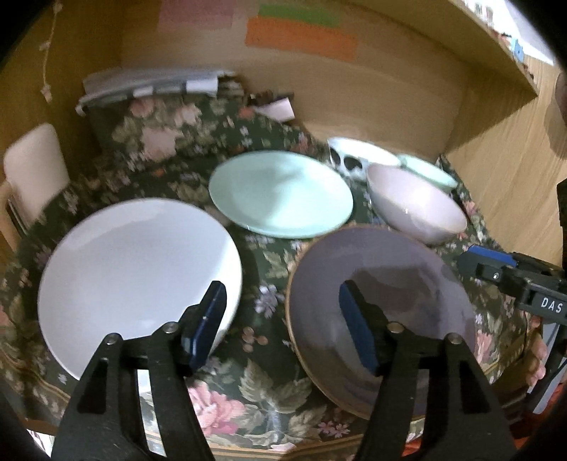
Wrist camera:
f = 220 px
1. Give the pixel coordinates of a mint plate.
x=279, y=193
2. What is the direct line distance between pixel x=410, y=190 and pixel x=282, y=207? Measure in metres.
0.202 m
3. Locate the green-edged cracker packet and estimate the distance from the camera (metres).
not visible
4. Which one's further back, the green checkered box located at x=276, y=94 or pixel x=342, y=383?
can't see any green checkered box
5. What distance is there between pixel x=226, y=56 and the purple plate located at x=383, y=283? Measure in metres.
0.415 m
